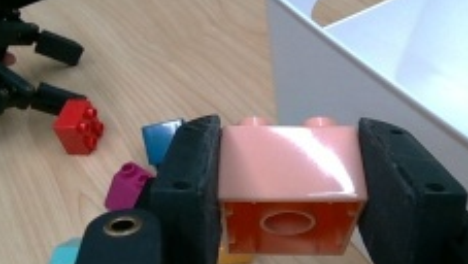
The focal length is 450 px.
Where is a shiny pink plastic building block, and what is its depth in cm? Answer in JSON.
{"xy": [291, 188], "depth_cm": 9.7}
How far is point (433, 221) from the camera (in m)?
0.073
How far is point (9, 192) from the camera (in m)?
0.338
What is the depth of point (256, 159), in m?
0.103
